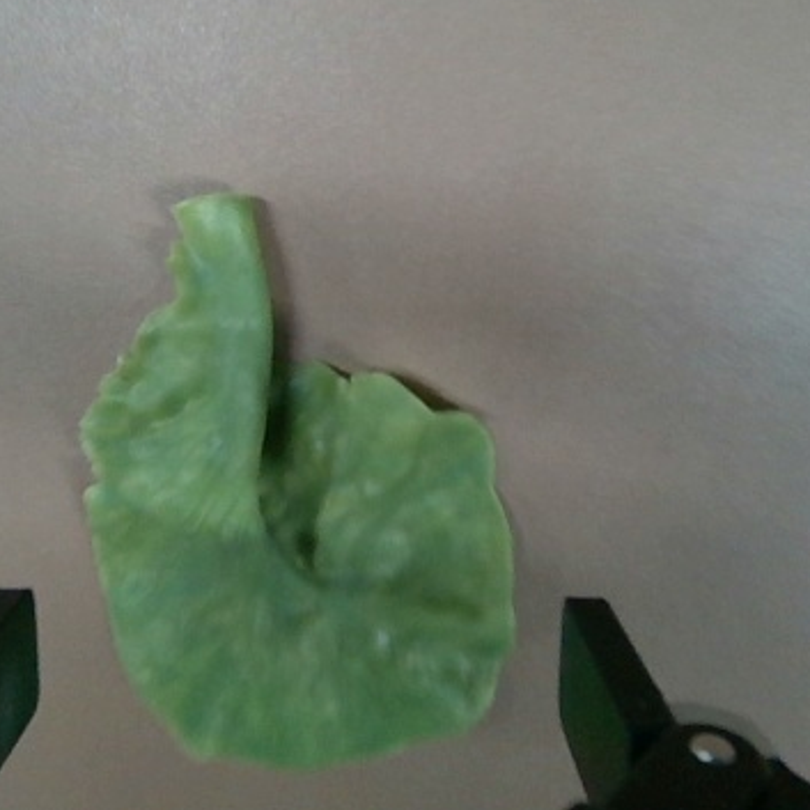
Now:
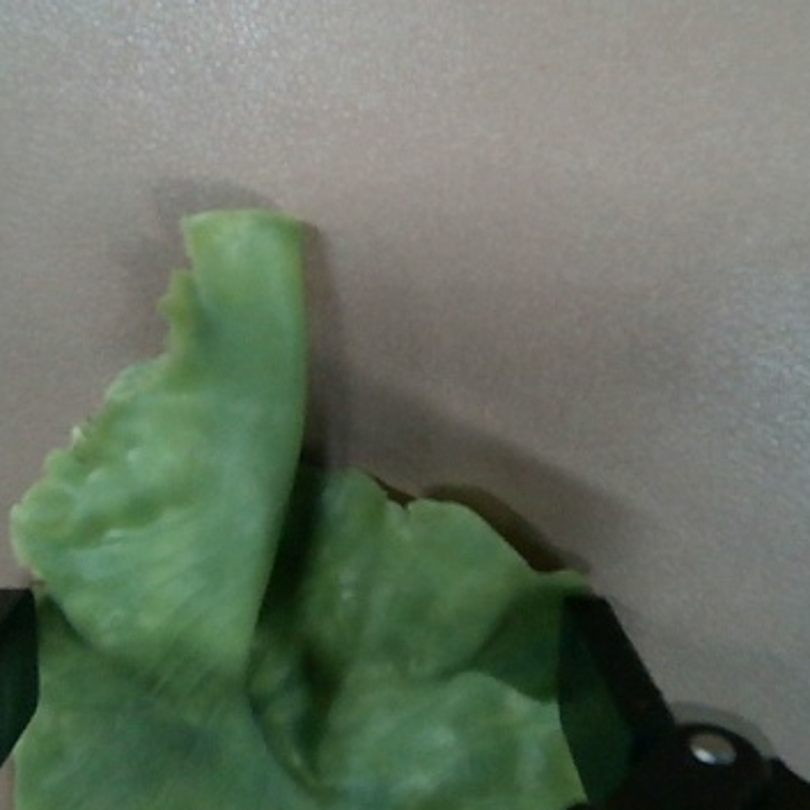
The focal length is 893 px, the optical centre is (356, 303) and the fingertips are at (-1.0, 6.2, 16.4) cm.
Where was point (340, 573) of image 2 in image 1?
[312, 431]
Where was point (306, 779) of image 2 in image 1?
[307, 573]
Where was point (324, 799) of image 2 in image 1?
[321, 586]
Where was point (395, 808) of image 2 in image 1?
[370, 586]
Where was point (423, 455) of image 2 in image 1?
[356, 342]
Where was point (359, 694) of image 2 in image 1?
[334, 509]
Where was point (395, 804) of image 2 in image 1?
[369, 583]
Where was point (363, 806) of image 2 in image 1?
[348, 588]
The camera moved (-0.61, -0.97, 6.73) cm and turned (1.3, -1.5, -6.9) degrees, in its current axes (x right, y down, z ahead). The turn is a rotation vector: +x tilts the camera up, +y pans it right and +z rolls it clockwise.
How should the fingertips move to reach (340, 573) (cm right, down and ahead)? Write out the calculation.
Match in image 1: (312, 431)
Lens distortion: small
Corrected for the turn = (312, 431) rotated by (-1.3, 1.5, 6.9) degrees = (319, 447)
Shift in y = 447 - 573 = -126 px
Pixels from centre = 447 - 303 = 144 px
Depth = (focal length · move down - pixels from centre · move ahead) / shift = (893 · (-0.97) - 144 · 6.73) / (-126) = (-866.21 - 969.12) / (-126) = -1835.33 / (-126) = 14.6 cm
Right of the camera = (x - centre x) · depth / focal length = (340 - 356) · 14.6 / 893 = -0.3 cm
Down from the camera = (y - centre y) · depth / focal length = (573 - 303) · 14.6 / 893 = 4.4 cm
Offset = (right, down, depth) - fingertips = (-0.3, 4.4, 14.6) - (-1.0, 6.2, 16.4) = (0.7, -1.8, -1.8) cm
Would closing now pinch that exact spot? no
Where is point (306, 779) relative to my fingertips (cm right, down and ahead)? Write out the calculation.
Match in image 1: (307, 573)
Lens distortion: small
Corrected for the turn = (307, 573) rotated by (-1.3, 1.5, 6.9) degrees = (297, 588)
Shift in y = 588 - 779 = -191 px
Pixels from centre = 588 - 303 = 285 px
Depth = (focal length · move down - pixels from centre · move ahead) / shift = (893 · (-0.97) - 285 · 6.73) / (-191) = (-866.21 - 1918.05) / (-191) = -2784.26 / (-191) = 14.6 cm
Right of the camera = (x - centre x) · depth / focal length = (306 - 356) · 14.6 / 893 = -0.8 cm
Down from the camera = (y - centre y) · depth / focal length = (779 - 303) · 14.6 / 893 = 7.8 cm
Offset = (right, down, depth) - fingertips = (-0.8, 7.8, 14.6) - (-1.0, 6.2, 16.4) = (0.2, 1.6, -1.8) cm
Would closing now pinch that exact spot? maybe
